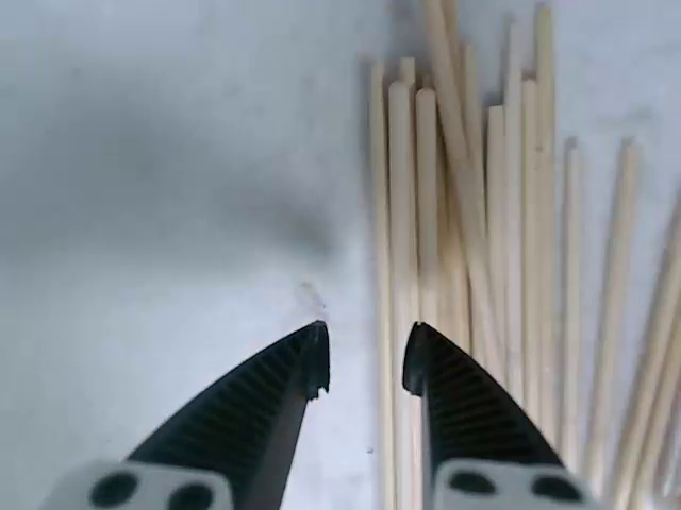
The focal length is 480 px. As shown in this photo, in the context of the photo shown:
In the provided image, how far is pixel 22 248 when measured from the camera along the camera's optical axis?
5.34 inches

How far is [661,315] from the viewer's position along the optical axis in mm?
168

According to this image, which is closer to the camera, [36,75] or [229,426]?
[229,426]

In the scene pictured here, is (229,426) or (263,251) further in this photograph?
(263,251)

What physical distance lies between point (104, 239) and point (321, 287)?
6.4 centimetres

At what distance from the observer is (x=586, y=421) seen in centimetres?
17.3

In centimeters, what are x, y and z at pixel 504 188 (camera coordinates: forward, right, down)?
(15.2, 4.9, -2.1)

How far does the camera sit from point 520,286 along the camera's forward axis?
0.521 ft

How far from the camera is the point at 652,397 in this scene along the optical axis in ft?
0.57

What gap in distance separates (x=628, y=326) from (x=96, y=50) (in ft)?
0.61

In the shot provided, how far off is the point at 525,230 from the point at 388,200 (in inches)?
1.81

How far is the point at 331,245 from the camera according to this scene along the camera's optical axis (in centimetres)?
14.8

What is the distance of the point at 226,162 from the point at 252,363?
6.1cm

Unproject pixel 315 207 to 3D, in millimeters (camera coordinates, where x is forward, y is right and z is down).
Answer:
(145, -11, -14)

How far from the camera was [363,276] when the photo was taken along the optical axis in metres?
0.15

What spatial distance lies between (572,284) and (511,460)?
0.10 meters

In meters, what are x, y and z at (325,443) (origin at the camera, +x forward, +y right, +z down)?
(0.162, -0.009, 0.063)

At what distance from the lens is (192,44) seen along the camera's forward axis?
13.2cm

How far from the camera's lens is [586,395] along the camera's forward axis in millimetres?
171

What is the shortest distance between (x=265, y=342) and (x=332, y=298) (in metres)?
0.03

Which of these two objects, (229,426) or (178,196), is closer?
(229,426)
